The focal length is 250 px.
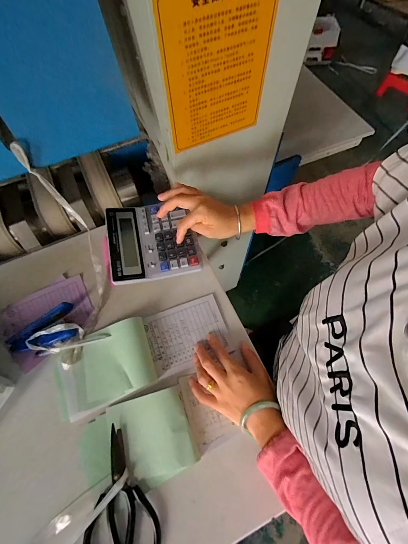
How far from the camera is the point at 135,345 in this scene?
405 mm

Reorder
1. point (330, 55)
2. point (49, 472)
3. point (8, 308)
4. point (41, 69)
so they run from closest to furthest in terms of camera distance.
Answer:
point (41, 69) < point (49, 472) < point (8, 308) < point (330, 55)

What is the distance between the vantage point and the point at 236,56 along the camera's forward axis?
344 mm

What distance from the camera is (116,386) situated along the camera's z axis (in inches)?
15.63

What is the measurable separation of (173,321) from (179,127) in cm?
32.0

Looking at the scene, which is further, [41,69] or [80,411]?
[80,411]

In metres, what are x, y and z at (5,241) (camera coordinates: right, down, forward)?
(-0.388, -0.060, 0.491)

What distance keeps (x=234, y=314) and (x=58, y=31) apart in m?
0.462

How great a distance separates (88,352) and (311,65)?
2.736 meters

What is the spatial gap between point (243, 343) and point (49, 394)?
0.327m

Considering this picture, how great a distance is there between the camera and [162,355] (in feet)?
1.395

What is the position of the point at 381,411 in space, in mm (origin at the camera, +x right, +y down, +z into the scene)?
(114, 90, 162)

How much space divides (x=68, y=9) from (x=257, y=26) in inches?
9.05

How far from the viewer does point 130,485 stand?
35.6 cm

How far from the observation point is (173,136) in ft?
1.313

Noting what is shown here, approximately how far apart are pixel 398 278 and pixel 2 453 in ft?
1.826

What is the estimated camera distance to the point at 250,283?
4.453 ft

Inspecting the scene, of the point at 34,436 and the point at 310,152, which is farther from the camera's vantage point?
the point at 310,152

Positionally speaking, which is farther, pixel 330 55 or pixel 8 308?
pixel 330 55

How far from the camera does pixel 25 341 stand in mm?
406

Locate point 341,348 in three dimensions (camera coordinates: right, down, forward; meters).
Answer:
(0.110, 0.062, 0.201)

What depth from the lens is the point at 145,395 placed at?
39.0 cm

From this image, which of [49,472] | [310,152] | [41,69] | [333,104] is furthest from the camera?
[333,104]
